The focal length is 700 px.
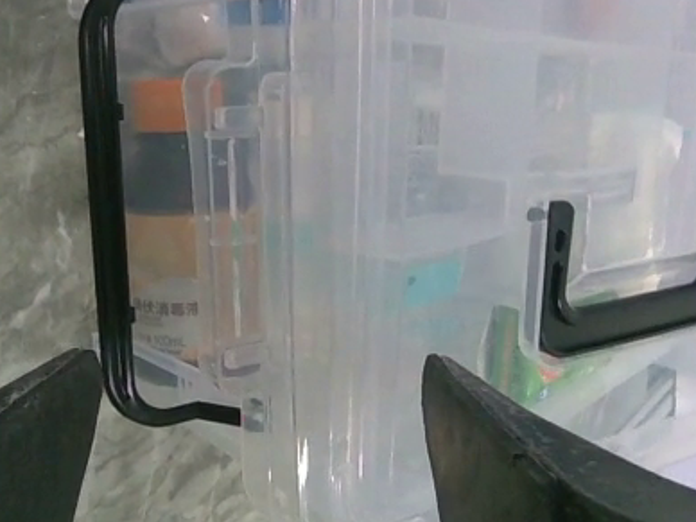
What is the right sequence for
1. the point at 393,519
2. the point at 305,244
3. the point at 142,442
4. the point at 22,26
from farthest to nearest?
the point at 142,442 → the point at 22,26 → the point at 393,519 → the point at 305,244

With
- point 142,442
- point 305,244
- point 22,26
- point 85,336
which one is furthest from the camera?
point 142,442

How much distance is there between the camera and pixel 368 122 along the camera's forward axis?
0.141 meters

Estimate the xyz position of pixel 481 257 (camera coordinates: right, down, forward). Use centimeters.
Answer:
(3.3, -0.1, 18.1)

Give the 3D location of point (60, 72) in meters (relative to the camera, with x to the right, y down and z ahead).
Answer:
(-0.092, -0.060, 0.219)

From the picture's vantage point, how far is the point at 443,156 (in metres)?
0.162

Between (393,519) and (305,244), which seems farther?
(393,519)

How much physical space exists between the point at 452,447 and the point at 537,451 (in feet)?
0.111

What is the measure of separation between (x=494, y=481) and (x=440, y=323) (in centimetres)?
6.6

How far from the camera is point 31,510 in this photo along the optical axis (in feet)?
0.376

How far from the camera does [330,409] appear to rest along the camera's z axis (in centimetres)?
14.5

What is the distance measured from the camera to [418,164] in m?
0.156

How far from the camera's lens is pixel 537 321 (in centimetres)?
19.9

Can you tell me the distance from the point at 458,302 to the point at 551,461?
0.084 meters

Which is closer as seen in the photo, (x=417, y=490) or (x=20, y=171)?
(x=417, y=490)

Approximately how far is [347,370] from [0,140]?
0.449ft

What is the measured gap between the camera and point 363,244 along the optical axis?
0.475 feet

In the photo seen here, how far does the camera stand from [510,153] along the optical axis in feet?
0.603

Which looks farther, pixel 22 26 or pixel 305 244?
pixel 22 26

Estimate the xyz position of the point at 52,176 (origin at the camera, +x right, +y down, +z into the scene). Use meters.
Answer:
(-0.097, -0.028, 0.223)

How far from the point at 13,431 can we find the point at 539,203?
0.145 m

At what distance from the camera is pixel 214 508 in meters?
0.301

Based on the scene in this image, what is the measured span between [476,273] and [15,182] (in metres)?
0.144
